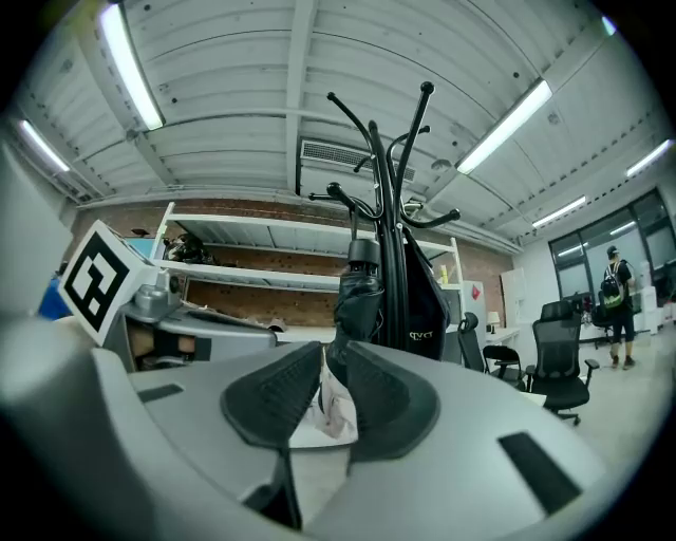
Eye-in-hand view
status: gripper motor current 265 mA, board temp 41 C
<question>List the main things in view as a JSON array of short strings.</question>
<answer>["coat rack", "black umbrella", "black bag", "white shelving", "square black-and-white marker", "gripper fingers", "office chairs", "person with backpack", "ceiling lights", "brick wall", "windows"]</answer>
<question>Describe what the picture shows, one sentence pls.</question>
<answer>A fisheye view past black gripper fingers of a workshop-style office, with a black coat rack holding an umbrella and a bag, white shelves against a brick wall, and a person standing near office chairs on the right.</answer>
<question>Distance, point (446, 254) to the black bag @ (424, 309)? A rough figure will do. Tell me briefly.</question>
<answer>Somewhere around 6 ft.</answer>
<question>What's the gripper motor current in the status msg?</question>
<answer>265 mA</answer>
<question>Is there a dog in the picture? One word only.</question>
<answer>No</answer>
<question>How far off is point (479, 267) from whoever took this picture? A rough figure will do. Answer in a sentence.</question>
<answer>The depth is 8 ft.</answer>
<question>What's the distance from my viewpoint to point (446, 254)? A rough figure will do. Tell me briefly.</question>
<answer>Depth: 5 ft.</answer>
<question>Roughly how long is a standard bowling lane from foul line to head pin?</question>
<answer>60 feet, about 18.3 m</answer>
